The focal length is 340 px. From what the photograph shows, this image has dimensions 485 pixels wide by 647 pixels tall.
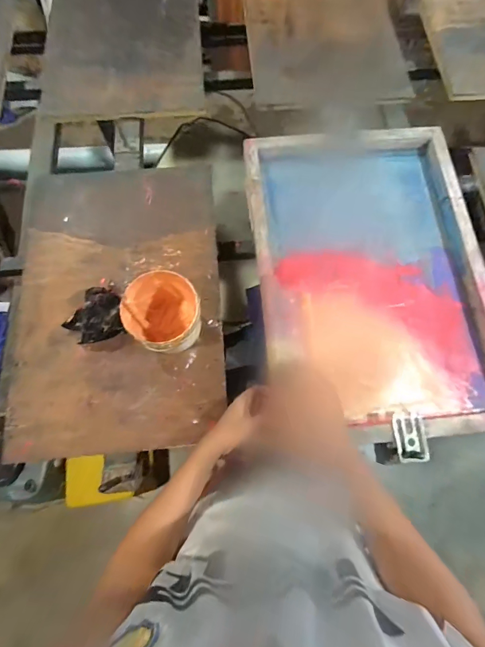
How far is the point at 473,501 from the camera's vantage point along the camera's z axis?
160.0 centimetres

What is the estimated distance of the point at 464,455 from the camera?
161.6 cm

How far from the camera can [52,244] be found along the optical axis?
70.5cm

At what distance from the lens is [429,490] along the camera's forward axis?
1675 millimetres

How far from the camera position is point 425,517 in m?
1.654

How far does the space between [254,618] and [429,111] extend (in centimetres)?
261.8

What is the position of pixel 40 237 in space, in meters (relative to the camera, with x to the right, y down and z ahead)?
(-0.421, -0.180, 0.703)

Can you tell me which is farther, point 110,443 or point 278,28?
point 278,28

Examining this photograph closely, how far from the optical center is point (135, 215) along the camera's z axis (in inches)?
29.33

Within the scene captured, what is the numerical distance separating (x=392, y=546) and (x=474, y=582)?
1483 mm

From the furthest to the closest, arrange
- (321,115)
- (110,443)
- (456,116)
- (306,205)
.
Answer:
(456,116)
(321,115)
(306,205)
(110,443)

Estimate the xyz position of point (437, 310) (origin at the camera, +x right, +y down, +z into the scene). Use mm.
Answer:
(387, -27, 664)

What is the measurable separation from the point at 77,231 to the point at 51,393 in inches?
14.62

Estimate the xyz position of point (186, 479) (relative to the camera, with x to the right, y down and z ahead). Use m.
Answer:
(-0.085, 0.233, 0.514)

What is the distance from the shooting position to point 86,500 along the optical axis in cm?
117.0

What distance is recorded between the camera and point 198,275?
2.258 ft

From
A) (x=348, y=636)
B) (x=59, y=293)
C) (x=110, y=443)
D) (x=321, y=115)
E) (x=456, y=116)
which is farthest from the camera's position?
(x=456, y=116)

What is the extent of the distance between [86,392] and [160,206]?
442 millimetres

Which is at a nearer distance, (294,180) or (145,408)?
(145,408)

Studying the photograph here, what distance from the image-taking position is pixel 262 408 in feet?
1.960

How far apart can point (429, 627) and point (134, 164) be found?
92.5 cm

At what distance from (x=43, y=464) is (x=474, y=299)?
1393 mm

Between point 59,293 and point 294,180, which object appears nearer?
point 59,293
